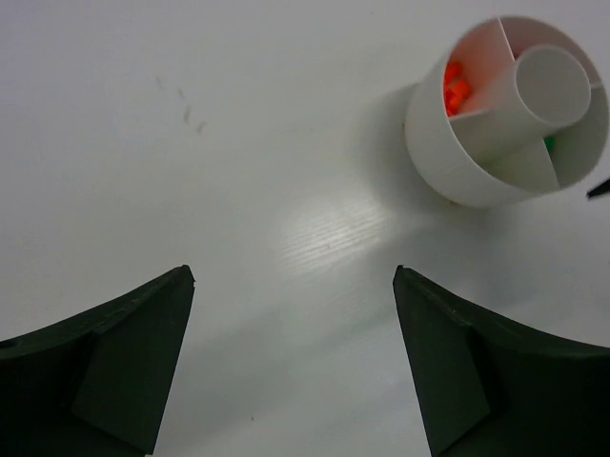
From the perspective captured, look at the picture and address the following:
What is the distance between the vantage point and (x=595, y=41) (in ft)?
1.40

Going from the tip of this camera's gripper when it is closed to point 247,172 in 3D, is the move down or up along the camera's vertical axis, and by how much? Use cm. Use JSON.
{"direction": "up", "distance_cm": 6.9}

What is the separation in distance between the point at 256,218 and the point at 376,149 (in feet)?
0.44

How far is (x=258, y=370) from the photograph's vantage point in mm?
319

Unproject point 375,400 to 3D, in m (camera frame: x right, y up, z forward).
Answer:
(0.059, -0.153, 0.331)

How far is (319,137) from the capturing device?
357 mm

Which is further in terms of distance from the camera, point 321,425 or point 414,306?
point 321,425

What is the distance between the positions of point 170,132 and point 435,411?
31.3 centimetres

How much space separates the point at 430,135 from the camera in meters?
0.30

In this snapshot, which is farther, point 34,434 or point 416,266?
point 416,266

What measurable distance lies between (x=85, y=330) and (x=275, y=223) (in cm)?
25.7

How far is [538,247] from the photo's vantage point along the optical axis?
0.38 metres

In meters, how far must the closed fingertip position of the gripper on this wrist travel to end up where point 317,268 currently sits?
0.19

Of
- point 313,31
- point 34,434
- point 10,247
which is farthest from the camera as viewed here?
point 313,31

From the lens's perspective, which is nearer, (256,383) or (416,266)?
(256,383)

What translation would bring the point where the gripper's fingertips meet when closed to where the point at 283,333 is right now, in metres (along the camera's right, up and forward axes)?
(-0.015, -0.073, 0.177)

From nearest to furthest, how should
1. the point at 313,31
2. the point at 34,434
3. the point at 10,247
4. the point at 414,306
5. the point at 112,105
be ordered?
the point at 34,434, the point at 414,306, the point at 10,247, the point at 112,105, the point at 313,31

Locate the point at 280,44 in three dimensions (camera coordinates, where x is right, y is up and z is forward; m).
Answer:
(-0.027, 0.180, 0.364)

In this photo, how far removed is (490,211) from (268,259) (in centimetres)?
22.7

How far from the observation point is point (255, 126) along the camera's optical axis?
34.8 cm

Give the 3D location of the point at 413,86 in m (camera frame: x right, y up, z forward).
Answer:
(0.107, 0.145, 0.380)

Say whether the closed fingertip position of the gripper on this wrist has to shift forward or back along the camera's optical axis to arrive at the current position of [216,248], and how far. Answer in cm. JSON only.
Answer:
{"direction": "forward", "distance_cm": 17.8}

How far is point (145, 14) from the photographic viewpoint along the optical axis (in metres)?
0.35

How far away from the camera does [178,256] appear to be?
0.32 meters

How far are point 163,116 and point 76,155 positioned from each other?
81 mm

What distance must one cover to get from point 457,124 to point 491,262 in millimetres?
152

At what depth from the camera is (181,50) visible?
1.140ft
